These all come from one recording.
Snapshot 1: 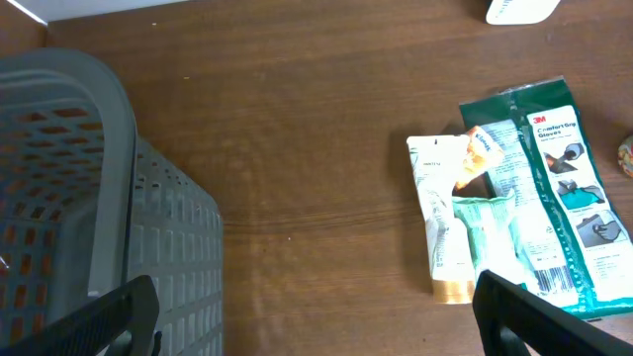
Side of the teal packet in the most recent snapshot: right.
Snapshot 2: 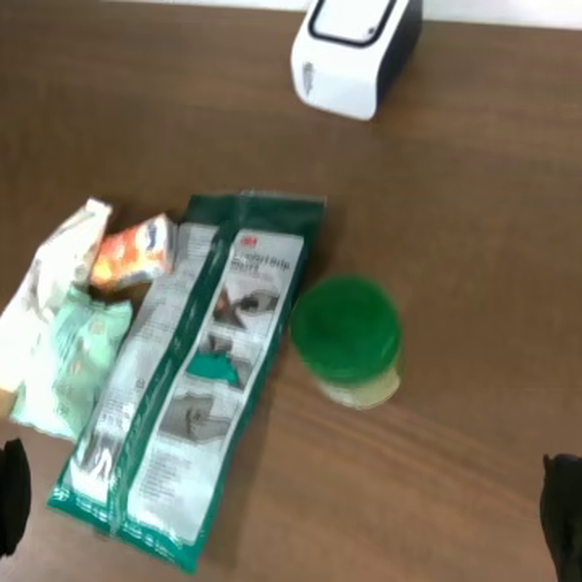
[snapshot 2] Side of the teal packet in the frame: left.
